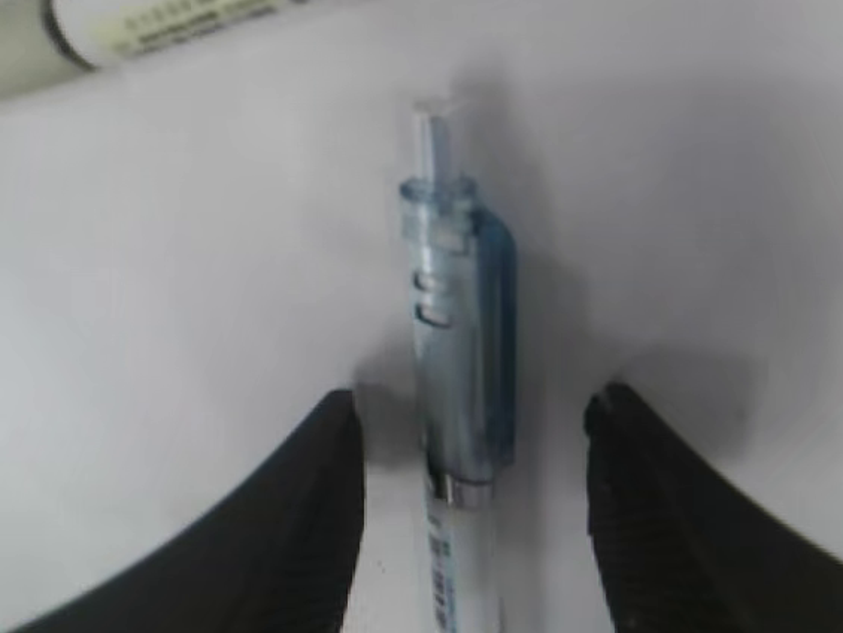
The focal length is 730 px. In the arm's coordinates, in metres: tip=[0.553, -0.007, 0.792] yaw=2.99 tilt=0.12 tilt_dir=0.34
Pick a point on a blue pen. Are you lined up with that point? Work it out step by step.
Blue pen: pixel (455, 418)
Spot straight below the gripper: (473, 408)
Offset right in the image: about -0.001 m
Offset up in the image: about 0.006 m
Image right, in the arm's axes = (cos(yaw), sin(yaw)) = (cos(2.99), sin(2.99)) = (-0.989, 0.151)
Image up, in the arm's axes = (-sin(yaw), cos(yaw)) = (-0.151, -0.989)
Move = offset right * image right + offset up * image up = -0.001 * (-0.989, 0.151) + 0.006 * (-0.151, -0.989) = (0.000, -0.006) m
Target = tip + move = (0.553, -0.007) + (0.000, -0.006) = (0.553, -0.013) m
Distance to move = sqrt(0.000^2 + (-0.006)^2) = 0.006 m
Lined up (within 0.02 m)? 0.006 < 0.02, so yes
